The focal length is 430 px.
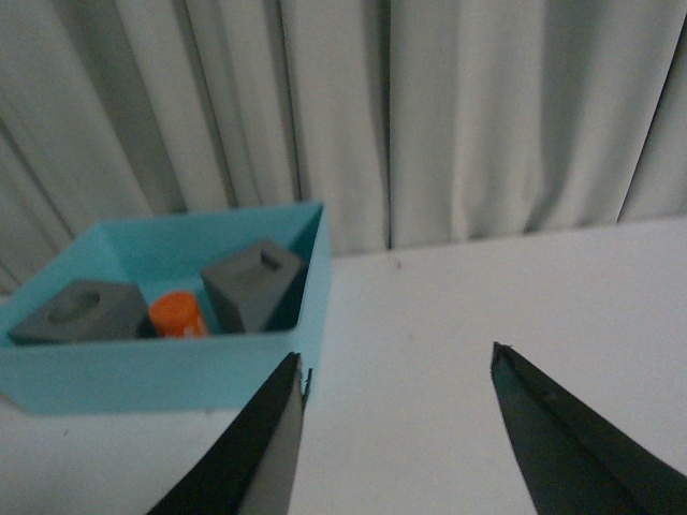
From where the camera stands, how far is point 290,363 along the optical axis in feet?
0.304

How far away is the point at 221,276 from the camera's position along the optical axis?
0.459 m

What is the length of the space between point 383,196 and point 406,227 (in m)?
0.056

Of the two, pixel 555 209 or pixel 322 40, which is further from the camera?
pixel 555 209

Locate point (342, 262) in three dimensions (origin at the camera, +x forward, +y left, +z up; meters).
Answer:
(0.601, 0.002, 0.001)

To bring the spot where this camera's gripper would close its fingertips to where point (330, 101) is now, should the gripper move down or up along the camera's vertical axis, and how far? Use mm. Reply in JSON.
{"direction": "up", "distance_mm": 205}

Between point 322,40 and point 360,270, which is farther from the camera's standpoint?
point 360,270

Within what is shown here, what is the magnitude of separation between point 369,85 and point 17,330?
0.444m

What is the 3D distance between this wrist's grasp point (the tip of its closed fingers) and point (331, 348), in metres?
0.378

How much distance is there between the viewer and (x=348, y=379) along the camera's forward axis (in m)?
0.431

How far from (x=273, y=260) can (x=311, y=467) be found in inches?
8.46

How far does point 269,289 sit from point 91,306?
19.4cm

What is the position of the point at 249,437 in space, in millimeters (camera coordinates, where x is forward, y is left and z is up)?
(71, 16, -29)

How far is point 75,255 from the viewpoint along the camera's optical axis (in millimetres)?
514

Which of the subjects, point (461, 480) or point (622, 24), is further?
point (622, 24)

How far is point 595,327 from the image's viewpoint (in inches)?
17.88

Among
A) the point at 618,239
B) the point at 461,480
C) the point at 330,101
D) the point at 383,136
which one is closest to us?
the point at 461,480

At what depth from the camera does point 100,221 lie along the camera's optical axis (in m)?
0.557

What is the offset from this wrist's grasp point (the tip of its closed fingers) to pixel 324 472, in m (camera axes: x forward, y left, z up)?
(0.253, 0.024, -0.152)

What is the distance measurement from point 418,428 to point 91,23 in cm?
52.3

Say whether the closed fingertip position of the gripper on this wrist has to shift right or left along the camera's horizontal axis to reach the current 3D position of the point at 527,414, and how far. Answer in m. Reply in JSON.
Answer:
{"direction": "right", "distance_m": 0.028}

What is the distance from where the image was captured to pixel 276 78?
47.5cm

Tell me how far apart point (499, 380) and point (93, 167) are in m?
0.560

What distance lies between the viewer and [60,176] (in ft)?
1.696

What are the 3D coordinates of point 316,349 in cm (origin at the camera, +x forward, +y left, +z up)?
(43.4, 2.8, -8.8)

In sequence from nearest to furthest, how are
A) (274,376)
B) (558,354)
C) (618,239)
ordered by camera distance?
(274,376)
(558,354)
(618,239)

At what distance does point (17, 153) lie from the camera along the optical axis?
0.507 meters
